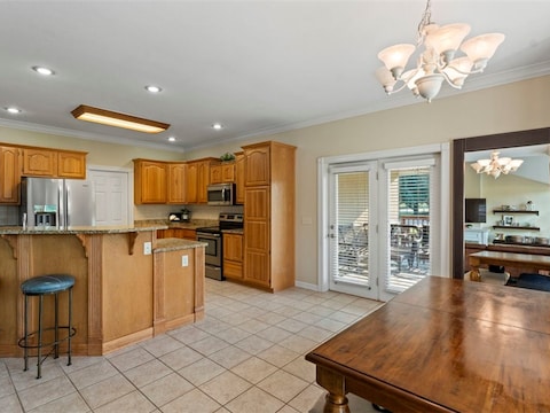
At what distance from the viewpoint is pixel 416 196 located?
3932 millimetres

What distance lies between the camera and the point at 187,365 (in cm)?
258

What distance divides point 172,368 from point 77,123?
4.27 m

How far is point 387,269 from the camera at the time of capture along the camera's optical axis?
13.7ft

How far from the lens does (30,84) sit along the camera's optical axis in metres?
3.28

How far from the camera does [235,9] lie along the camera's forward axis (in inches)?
82.2

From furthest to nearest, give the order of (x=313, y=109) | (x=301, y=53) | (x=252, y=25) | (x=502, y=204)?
(x=313, y=109) > (x=502, y=204) > (x=301, y=53) > (x=252, y=25)

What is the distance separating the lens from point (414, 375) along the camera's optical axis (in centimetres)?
107

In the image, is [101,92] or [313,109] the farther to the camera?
[313,109]

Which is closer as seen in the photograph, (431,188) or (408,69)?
(408,69)

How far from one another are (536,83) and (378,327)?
312cm

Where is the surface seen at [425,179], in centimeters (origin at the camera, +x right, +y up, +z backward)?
(188, 33, -385)

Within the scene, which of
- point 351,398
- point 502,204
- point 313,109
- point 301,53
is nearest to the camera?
point 351,398

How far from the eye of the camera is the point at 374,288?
434 cm

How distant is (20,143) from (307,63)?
190 inches

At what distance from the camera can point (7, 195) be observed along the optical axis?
4.46 meters

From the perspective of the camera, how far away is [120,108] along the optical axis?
13.6ft

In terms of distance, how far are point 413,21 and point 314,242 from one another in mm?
3220

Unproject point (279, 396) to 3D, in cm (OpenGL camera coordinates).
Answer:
(3, -136, -219)

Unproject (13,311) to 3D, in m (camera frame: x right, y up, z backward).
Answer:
(-2.35, -0.94, -2.66)

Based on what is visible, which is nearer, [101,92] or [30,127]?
[101,92]

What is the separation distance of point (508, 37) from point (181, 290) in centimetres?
386

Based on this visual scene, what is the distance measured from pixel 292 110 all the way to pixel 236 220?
2.19 metres
